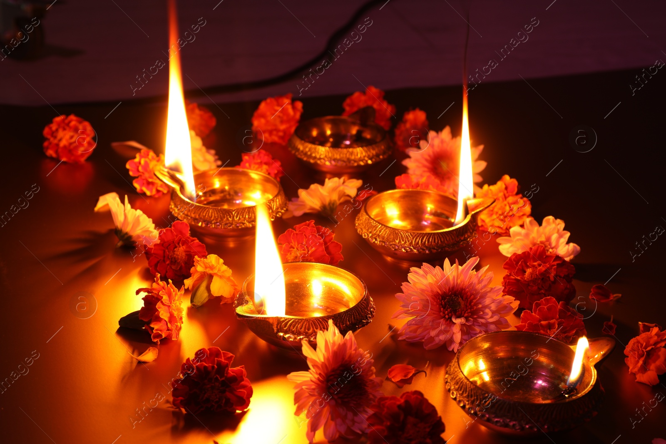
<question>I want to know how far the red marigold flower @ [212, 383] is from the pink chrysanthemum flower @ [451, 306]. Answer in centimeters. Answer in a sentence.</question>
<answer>It comes to 13.9 centimeters.</answer>
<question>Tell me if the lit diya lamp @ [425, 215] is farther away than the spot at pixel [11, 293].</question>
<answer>yes</answer>
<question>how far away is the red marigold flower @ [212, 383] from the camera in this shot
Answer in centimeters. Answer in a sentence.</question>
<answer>Its depth is about 50.8 centimeters.</answer>
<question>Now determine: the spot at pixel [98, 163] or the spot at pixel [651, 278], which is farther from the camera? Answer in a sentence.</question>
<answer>It would be the spot at pixel [98, 163].</answer>
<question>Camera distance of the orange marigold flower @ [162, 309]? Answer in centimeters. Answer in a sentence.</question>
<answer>Its depth is about 55.1 centimeters.</answer>
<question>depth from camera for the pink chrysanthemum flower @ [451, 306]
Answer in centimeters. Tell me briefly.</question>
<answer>56.2 centimeters.</answer>
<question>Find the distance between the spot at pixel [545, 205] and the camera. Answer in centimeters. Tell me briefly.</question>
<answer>About 71.0 centimeters from the camera.</answer>
